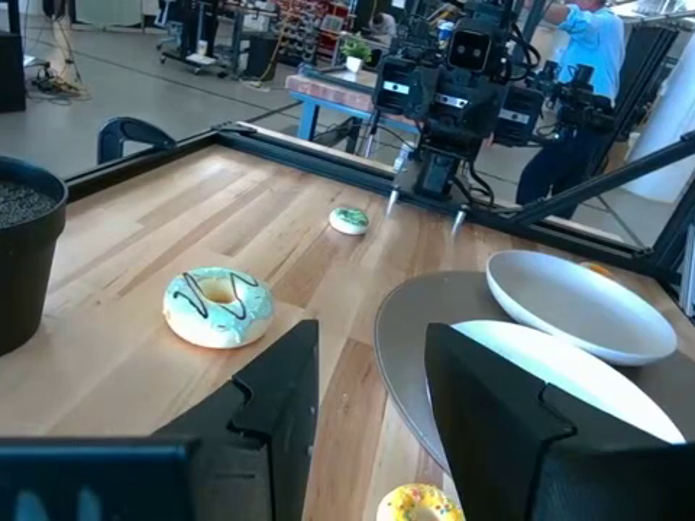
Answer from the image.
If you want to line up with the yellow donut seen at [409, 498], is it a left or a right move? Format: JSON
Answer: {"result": "right"}
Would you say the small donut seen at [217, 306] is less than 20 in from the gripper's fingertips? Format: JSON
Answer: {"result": true}
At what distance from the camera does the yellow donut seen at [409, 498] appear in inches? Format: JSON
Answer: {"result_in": 9.8}
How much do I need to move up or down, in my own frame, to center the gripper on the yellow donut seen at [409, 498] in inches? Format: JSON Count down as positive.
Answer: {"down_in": 5.8}
